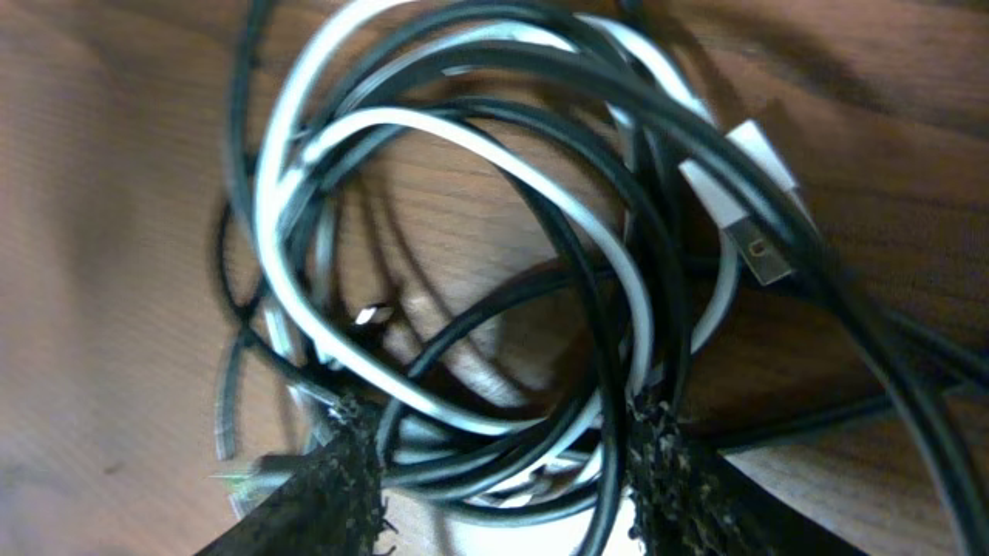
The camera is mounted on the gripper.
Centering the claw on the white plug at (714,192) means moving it 40 mm right and 48 mm up.
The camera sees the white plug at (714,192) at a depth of 88 mm.
